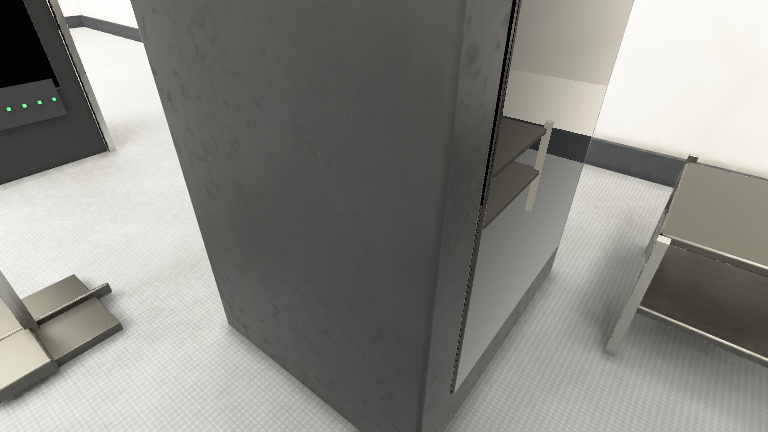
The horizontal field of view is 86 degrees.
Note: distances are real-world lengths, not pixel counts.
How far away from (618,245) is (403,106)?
1.352 metres

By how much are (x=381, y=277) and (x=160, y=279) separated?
3.364ft

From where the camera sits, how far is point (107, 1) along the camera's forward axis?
14.781 feet

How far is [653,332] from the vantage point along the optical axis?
1.158 metres

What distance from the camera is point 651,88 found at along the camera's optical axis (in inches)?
69.51

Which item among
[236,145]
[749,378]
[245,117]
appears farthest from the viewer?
[749,378]

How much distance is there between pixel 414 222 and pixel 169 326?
972 millimetres

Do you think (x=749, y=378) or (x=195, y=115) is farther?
(x=749, y=378)

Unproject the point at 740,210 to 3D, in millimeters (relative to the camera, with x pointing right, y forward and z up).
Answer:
(873, 1005, 13)

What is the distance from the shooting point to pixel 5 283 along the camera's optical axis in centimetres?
102.1

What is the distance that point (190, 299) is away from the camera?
1.256 m

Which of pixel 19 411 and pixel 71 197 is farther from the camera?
pixel 71 197

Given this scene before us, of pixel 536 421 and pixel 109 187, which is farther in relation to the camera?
pixel 109 187

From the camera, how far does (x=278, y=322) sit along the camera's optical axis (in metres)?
0.930

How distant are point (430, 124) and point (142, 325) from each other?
1.121 m

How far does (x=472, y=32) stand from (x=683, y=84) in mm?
1777

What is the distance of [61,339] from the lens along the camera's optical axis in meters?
1.091

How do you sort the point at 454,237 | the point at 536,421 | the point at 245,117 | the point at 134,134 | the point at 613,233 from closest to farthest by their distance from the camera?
the point at 454,237 → the point at 245,117 → the point at 536,421 → the point at 613,233 → the point at 134,134

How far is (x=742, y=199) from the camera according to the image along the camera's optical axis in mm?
1048

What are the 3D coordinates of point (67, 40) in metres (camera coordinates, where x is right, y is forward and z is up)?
(-1.398, 1.812, 0.775)

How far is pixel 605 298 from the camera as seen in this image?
1.267 metres

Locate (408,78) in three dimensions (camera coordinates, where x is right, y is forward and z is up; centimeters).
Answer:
(2.5, 42.4, 14.2)

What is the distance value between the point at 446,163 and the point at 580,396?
84.3 cm
